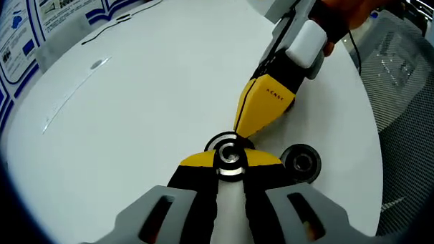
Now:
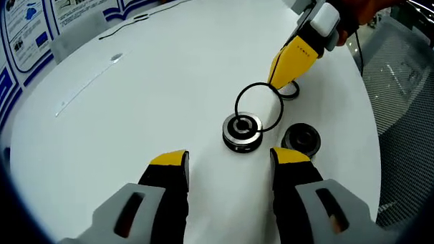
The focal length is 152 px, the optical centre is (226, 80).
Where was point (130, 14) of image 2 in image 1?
[115, 14]
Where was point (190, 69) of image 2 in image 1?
[171, 78]
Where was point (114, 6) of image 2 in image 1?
[98, 7]
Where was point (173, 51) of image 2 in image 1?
[153, 56]
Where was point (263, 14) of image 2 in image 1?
[250, 9]
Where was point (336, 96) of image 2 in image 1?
[334, 103]
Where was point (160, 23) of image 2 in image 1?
[142, 24]
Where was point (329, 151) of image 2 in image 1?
[328, 170]
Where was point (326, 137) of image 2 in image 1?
[326, 154]
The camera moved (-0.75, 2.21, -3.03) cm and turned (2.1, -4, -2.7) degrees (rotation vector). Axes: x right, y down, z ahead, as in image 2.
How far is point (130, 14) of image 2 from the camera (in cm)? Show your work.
Same point in image 1: (115, 14)
Lens distortion: too large to triangulate
Estimated depth ≈ 177.3 cm
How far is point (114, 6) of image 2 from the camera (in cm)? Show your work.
Same point in image 1: (98, 7)
Lens distortion: too large to triangulate
Estimated depth ≈ 145.8 cm
